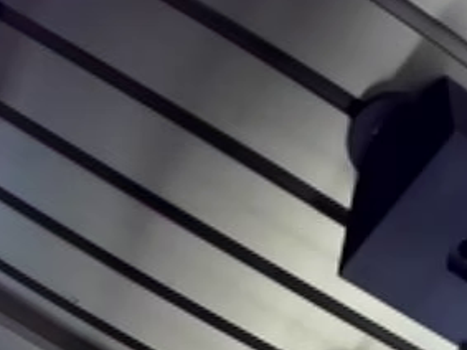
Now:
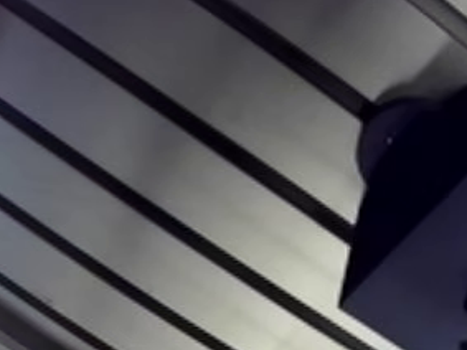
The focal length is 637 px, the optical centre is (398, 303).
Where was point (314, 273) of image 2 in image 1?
[316, 255]
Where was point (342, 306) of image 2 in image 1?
[340, 276]
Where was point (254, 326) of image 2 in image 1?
[265, 308]
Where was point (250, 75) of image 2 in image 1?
[248, 81]
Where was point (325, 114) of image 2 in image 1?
[317, 112]
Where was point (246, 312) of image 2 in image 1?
[257, 296]
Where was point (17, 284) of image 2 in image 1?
[43, 287]
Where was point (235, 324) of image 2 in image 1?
[247, 308]
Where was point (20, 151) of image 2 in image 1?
[43, 162]
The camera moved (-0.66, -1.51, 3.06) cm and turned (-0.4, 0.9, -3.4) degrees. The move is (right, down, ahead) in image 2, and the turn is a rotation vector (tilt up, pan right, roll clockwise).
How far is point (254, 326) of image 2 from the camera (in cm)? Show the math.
In image 1: (265, 308)
Lens distortion: small
With the camera's turn undone = (265, 308) rotated by (0.4, -0.9, 3.4) degrees = (255, 295)
Parallax in y = 295 − 326 = -31 px
Pixels from centre = 295 − 303 = -8 px
Depth = (focal length × move down − pixels from centre × move ahead) ÷ parallax = (637 × (-1.51) − (-8) × 3.06) ÷ (-31) = (-961.87 − (-24.48)) ÷ (-31) = -937.39 ÷ (-31) = 30.2 cm
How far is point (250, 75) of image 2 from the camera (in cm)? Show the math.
In image 1: (248, 81)
Lens distortion: too large to triangulate
Estimated depth ≈ 23.5 cm
